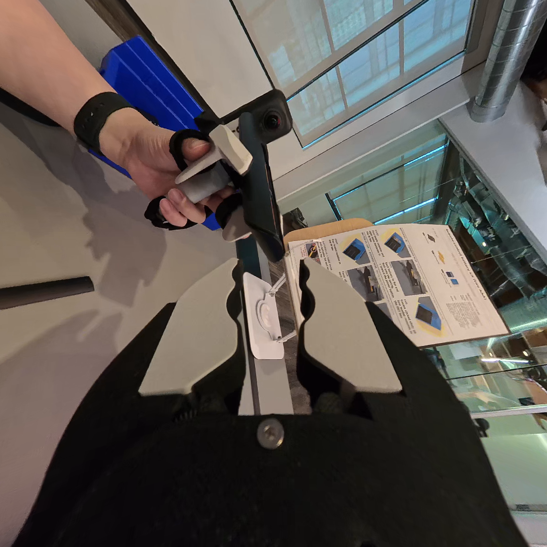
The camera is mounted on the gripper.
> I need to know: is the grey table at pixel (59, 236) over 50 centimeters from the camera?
no
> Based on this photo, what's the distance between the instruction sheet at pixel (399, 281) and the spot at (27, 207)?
about 60.0 centimeters
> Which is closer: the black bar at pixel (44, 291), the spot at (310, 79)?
the black bar at pixel (44, 291)
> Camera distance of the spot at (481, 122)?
about 263.2 centimeters
